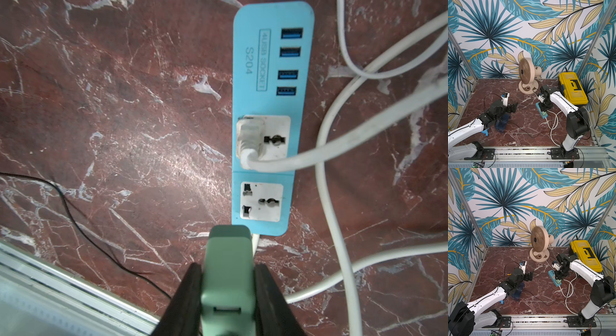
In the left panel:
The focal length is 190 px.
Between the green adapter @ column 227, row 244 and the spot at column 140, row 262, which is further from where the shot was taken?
The spot at column 140, row 262
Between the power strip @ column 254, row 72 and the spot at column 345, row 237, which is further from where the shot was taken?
The spot at column 345, row 237
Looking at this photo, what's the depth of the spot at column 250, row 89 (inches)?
5.1 in
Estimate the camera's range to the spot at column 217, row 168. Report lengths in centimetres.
18.7 cm
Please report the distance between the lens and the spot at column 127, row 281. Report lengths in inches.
10.6 in
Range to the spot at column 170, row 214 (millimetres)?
217 mm
